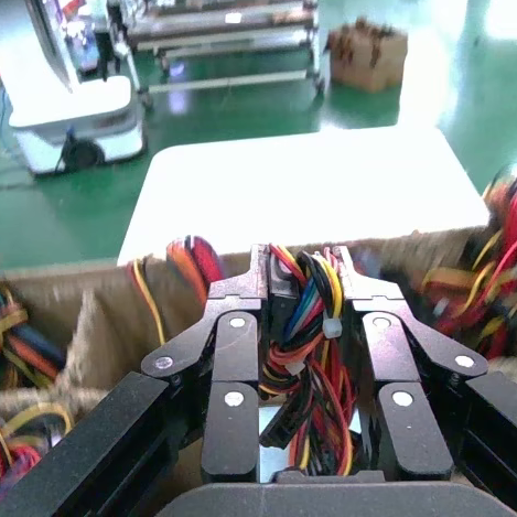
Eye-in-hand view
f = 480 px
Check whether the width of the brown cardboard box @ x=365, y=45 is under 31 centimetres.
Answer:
No.
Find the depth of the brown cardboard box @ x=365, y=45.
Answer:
Looks like 244.6 centimetres.
